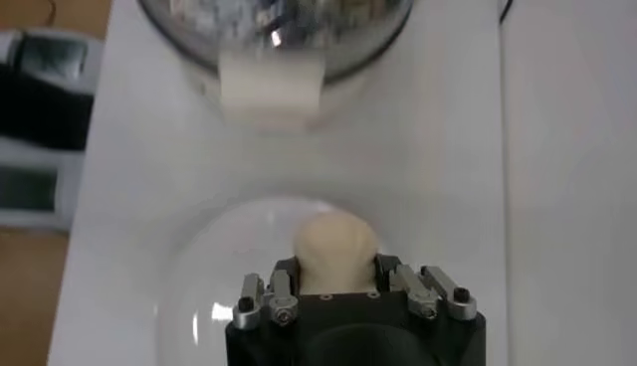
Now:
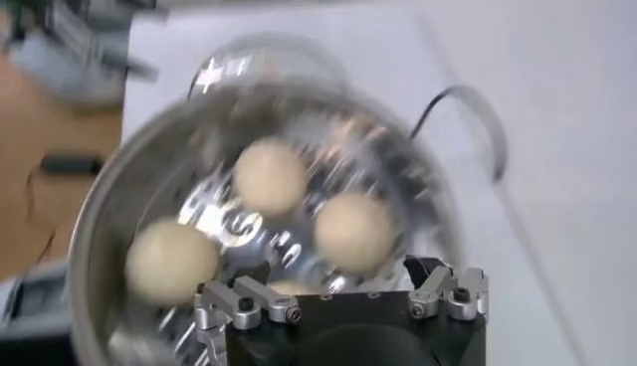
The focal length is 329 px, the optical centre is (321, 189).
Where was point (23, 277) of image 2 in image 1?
[23, 34]
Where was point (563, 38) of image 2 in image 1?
out of view
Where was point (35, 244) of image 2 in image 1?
[34, 18]
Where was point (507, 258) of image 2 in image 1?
[484, 92]
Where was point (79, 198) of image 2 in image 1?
out of view
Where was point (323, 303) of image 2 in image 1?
on the gripper
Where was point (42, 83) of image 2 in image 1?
out of view
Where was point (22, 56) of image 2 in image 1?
out of view
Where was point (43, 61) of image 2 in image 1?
out of view
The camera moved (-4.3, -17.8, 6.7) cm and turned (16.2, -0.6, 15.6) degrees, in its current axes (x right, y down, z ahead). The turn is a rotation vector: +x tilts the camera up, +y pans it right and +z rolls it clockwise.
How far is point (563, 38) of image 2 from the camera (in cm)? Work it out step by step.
Same point in image 1: out of view, so can't triangulate
Estimated depth ≈ 66.4 cm
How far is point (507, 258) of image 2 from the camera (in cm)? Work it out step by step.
Same point in image 1: (484, 92)
Lens distortion: small
Corrected for the turn = (484, 92) rotated by (-16.2, 0.6, -15.6) degrees = (460, 148)
Shift in y = 148 - 258 = -110 px
Pixels from centre = 148 - 189 = -41 px
Depth = (focal length * move down - pixels from centre * move ahead) / shift = (329 * (-17.8) - (-41) * 6.7) / (-110) = (-5856.2 - (-274.7)) / (-110) = -5581.5 / (-110) = 50.7 cm
